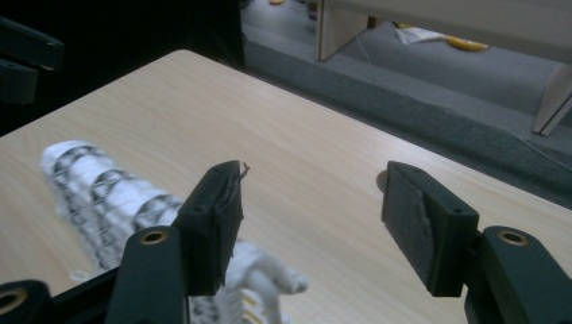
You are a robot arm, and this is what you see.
the point at (189, 115) camera range ... 49.7 cm
camera range to the point at (452, 69) ... 172.7 cm
camera range to the point at (304, 61) ... 183.1 cm
the point at (118, 39) depth estimate ... 111.6 cm
the point at (45, 201) depth value ... 38.5 cm
straight-line distance the point at (386, 236) to the point at (456, 80) ... 165.8 cm
Euclidean the point at (118, 39)–the point at (304, 61) ... 105.5 cm
